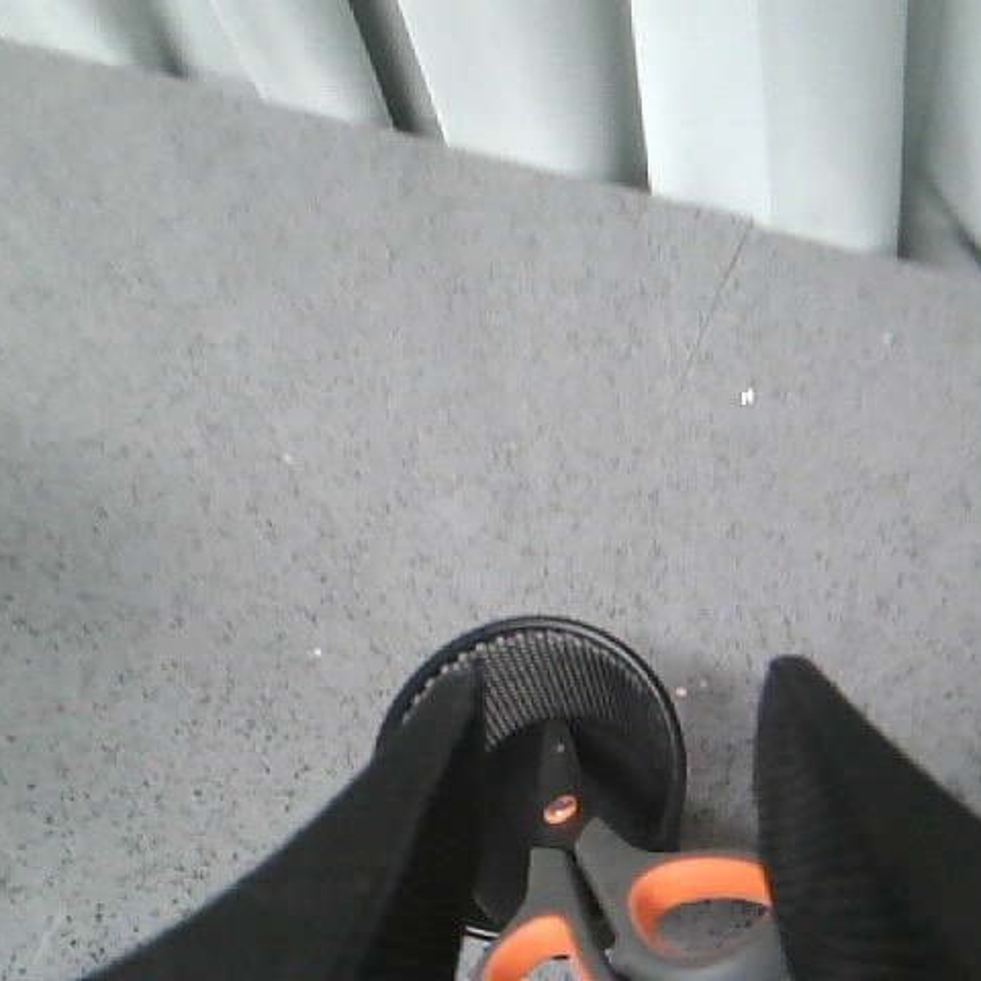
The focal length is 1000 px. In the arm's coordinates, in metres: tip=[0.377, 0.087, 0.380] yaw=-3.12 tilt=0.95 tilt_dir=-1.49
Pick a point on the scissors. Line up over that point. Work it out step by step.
Scissors: at (608, 939)
Going straight down, the gripper lands: below the picture
Offset right in the picture ≈ -0.018 m
Offset up in the picture ≈ 0.000 m
Picture right, in the arm's axes = (cos(yaw), sin(yaw)) = (cos(-3.12), sin(-3.12)) = (-1.000, -0.022)
Picture up, in the arm's axes = (-sin(yaw), cos(yaw)) = (0.022, -1.000)
Move = offset right × picture right + offset up × picture up = -0.018 × (-1.000, -0.022) + 0.000 × (0.022, -1.000) = (0.018, 0.000) m
New position = tip + move = (0.377, 0.087) + (0.018, 0.000) = (0.395, 0.087) m
Distance to move = √(0.018² + 0.000²) = 0.018 m
Lined up already (within 0.02 m)? 0.018 < 0.02, so yes
